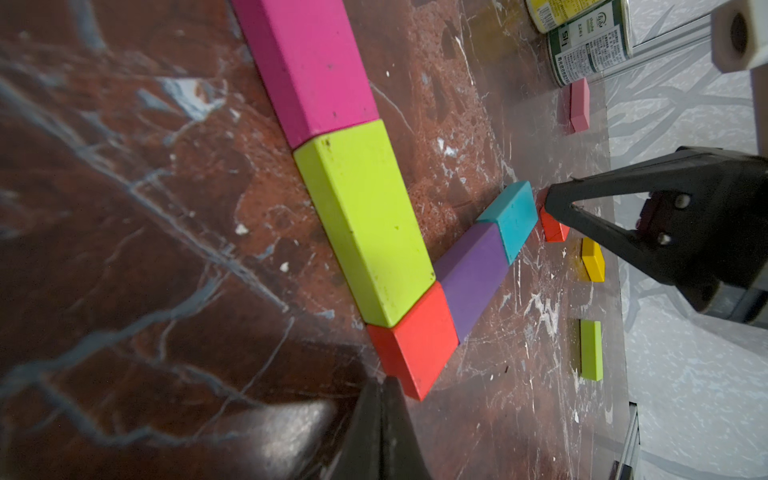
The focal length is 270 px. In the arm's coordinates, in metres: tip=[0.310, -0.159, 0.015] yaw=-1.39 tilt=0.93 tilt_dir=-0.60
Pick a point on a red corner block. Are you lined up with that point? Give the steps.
Red corner block: pixel (415, 340)
Where the gripper would land, going straight down: (371, 386)
Offset right in the picture ≈ 0.007 m
Offset up in the picture ≈ 0.016 m
Picture right, in the arm's axes = (cos(yaw), sin(yaw)) = (cos(-1.39), sin(-1.39)) = (0.180, -0.984)
Picture up, in the arm's axes = (-sin(yaw), cos(yaw)) = (0.984, 0.180)
Move = offset right × picture right + offset up × picture up = 0.007 × (0.180, -0.984) + 0.016 × (0.984, 0.180) = (0.017, -0.004) m
New position = tip + move = (0.310, -0.159) + (0.017, -0.004) = (0.327, -0.163) m
Distance to move = √(0.017² + (-0.004)²) = 0.017 m
Lined up (within 0.02 m)? 0.017 < 0.02, so yes
